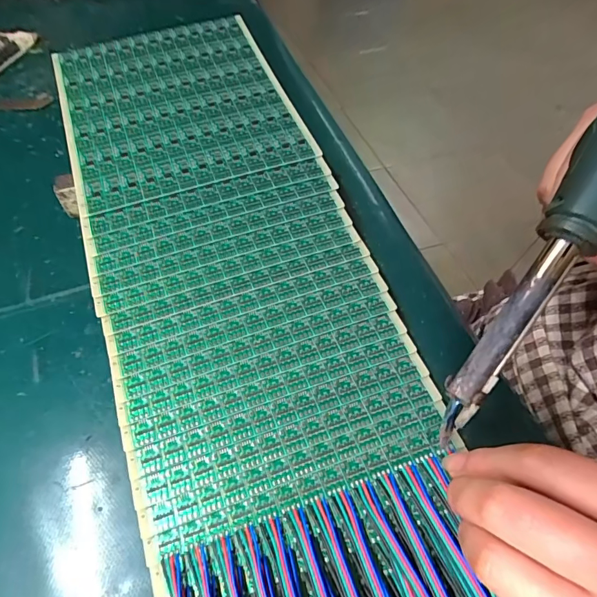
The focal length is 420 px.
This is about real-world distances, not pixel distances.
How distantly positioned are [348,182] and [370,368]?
0.183 meters

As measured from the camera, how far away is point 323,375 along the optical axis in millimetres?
226

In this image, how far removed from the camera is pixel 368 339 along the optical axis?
0.239m

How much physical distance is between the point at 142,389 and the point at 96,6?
0.597 meters

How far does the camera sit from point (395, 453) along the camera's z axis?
21.0cm

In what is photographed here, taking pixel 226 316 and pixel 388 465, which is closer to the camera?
pixel 388 465

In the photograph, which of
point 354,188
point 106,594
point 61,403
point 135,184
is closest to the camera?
point 106,594

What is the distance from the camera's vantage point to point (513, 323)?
192 millimetres

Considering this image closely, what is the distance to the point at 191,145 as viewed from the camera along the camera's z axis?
11.88 inches

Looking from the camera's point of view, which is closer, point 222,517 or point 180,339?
point 222,517

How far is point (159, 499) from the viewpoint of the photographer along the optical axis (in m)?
0.192

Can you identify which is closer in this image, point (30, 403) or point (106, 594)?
point (106, 594)

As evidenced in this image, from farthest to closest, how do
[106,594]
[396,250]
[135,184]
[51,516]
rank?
[396,250] > [135,184] > [51,516] > [106,594]

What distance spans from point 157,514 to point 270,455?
0.199 feet

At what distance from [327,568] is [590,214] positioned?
191mm

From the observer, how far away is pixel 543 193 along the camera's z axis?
0.242 metres

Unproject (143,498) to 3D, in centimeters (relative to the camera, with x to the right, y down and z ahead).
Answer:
(-7.5, 9.7, 19.2)

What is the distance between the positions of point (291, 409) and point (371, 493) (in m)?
0.057

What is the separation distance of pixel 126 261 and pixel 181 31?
0.247 metres

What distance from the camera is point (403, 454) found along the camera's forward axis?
0.689ft

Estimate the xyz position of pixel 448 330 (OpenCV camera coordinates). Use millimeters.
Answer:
(96, 22, 272)

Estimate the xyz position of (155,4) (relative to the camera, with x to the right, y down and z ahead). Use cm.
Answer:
(-19.4, -39.2, 59.1)

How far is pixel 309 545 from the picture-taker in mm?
187
